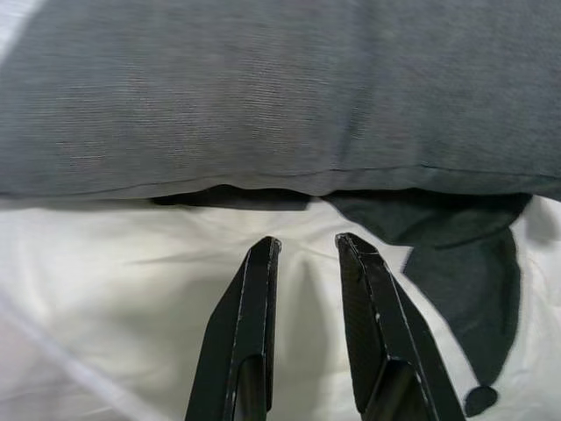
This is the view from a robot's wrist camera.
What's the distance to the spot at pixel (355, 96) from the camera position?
12.4 cm
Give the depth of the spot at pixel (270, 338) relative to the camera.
7.4 cm
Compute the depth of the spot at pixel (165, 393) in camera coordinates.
14.9 cm
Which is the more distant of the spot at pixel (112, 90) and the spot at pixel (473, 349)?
the spot at pixel (473, 349)
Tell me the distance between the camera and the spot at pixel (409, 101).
12.4 cm
